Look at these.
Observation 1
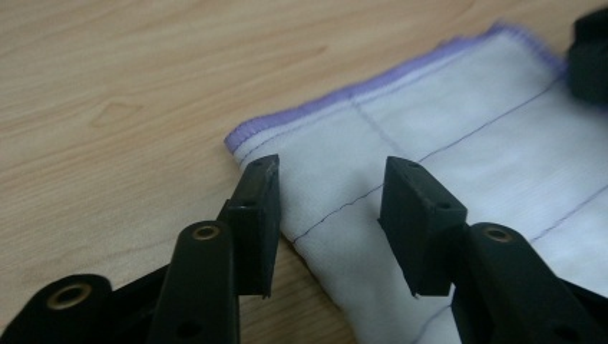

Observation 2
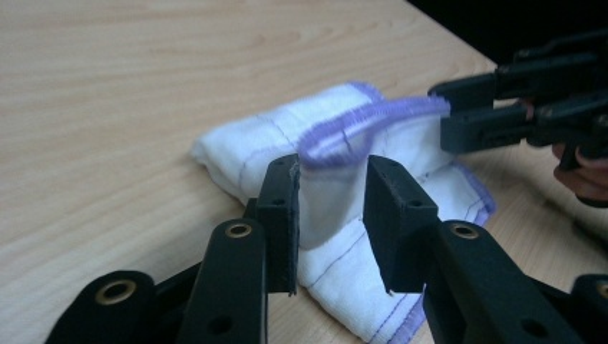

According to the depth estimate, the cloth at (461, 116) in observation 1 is 142 millimetres from the camera.
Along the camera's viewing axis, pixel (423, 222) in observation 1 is 72 millimetres out.
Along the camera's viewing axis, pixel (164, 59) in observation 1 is 151 millimetres out.
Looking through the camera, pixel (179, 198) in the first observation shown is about 119 millimetres away.
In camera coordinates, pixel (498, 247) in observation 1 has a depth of 63 millimetres.
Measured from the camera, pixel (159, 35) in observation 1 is 159 millimetres away.
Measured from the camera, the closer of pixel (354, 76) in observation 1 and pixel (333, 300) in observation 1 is pixel (333, 300) in observation 1.
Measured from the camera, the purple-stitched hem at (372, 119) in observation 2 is 124 millimetres away.
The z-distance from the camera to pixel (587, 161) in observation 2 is 174 millimetres.
